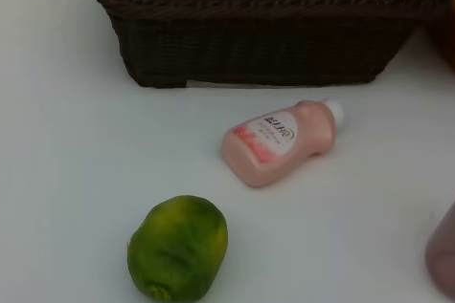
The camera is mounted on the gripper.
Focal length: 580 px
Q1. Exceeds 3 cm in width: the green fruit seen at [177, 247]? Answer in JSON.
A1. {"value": true}

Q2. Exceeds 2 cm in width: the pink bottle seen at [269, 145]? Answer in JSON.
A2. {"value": true}

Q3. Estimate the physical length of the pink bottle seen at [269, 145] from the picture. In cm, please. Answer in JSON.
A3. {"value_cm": 10.2}

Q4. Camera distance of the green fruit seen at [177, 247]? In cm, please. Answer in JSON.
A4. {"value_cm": 35.7}

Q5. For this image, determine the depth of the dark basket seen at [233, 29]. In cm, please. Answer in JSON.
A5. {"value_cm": 44.5}

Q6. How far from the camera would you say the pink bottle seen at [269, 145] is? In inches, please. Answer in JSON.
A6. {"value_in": 17.0}

